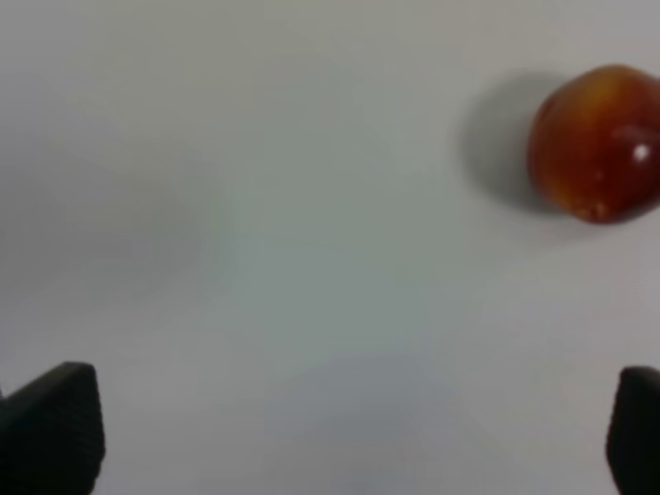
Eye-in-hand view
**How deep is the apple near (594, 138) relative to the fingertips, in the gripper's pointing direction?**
Around 179 millimeters

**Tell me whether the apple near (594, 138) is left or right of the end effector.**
Right

